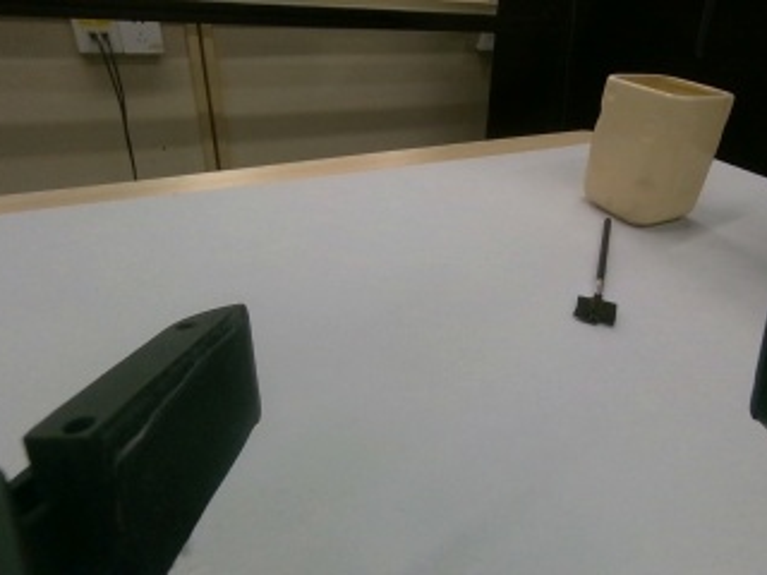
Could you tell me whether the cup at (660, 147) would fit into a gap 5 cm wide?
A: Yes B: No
B
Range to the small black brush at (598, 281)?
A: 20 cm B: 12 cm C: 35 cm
C
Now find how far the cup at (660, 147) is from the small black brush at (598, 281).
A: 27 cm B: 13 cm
B
